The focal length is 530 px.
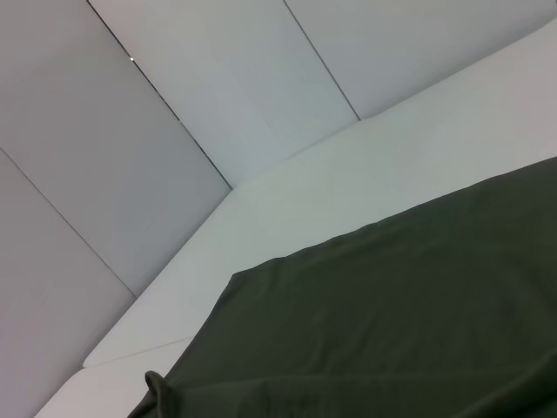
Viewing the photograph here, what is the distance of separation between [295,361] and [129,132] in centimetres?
80.9

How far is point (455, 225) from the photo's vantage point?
502 millimetres

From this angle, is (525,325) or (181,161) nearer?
(525,325)

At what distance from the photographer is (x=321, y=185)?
89.6 cm

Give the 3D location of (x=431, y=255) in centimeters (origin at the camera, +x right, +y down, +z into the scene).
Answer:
(13.6, 4.1, 48.6)

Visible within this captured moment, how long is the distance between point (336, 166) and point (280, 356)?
488 millimetres

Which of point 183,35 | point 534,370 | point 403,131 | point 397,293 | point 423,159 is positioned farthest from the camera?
point 183,35

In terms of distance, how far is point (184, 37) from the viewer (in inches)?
44.15

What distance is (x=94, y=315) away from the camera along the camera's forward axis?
0.973 m

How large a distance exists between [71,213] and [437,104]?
68.4 centimetres

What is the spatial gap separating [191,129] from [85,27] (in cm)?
31.0

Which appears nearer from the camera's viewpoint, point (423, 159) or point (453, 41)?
point (423, 159)

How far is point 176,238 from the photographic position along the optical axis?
1169 millimetres

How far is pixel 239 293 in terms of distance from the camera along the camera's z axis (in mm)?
713

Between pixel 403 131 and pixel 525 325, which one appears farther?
pixel 403 131

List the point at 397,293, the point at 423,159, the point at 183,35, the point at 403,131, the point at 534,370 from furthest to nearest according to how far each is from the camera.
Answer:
the point at 183,35 > the point at 403,131 > the point at 423,159 > the point at 397,293 > the point at 534,370

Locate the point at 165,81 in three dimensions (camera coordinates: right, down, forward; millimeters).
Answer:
(-269, -295, 1211)

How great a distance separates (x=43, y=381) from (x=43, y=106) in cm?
50.1

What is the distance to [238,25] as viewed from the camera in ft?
3.475

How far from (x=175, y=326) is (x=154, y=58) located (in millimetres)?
665

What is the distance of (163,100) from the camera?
1241mm

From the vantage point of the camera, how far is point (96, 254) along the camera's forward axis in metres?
1.011

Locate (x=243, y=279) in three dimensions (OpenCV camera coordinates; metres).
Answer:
(-0.057, 0.099, 0.751)
